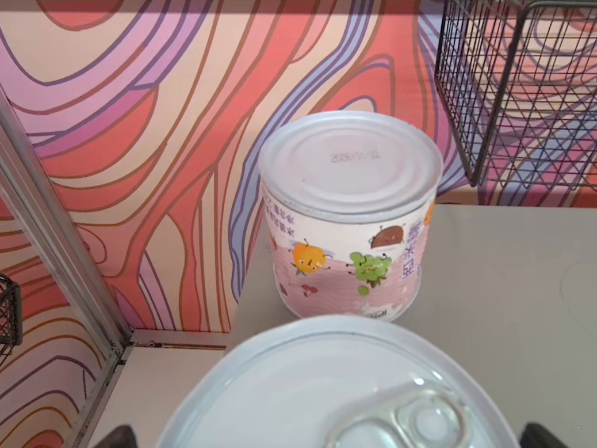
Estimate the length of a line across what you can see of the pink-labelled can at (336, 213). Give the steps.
Actual span: about 6.5 cm
Edges: (264, 211), (431, 217)
Span in the image = sqrt((431 - 264)^2 + (217 - 211)^2) = 167 px
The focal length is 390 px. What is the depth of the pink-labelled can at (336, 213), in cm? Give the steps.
Depth = focal length * actual span / span in the image = 390 * 6.5 / 167 = 15.2 cm
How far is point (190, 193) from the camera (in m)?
0.466
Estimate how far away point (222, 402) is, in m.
0.087
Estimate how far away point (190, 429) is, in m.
0.083
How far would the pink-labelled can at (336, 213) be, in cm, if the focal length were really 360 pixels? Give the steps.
Depth = focal length * actual span / span in the image = 360 * 6.5 / 167 = 14.0 cm
